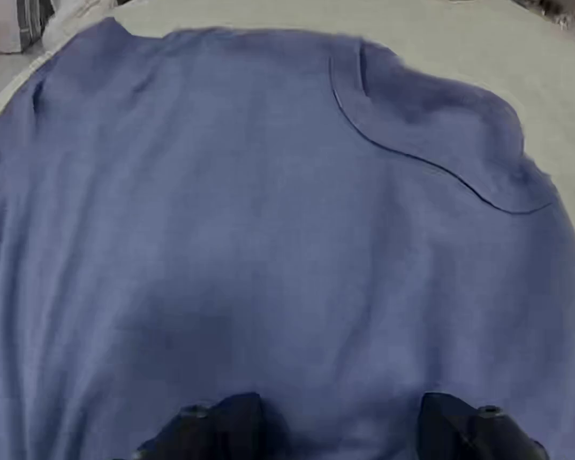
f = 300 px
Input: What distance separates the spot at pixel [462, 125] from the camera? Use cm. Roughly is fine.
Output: 14cm
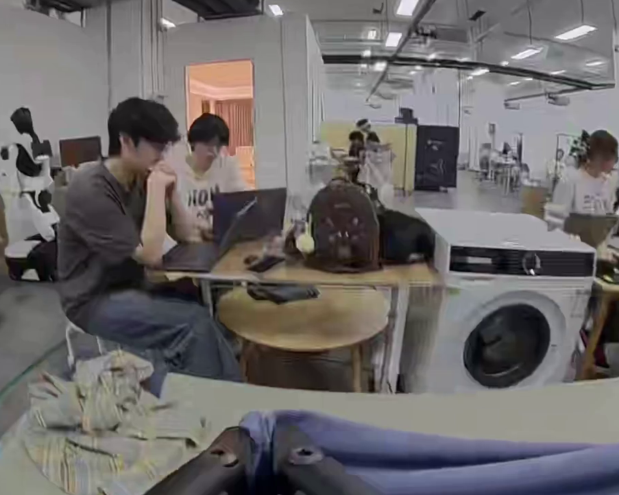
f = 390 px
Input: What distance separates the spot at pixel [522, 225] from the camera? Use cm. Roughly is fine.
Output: 147cm
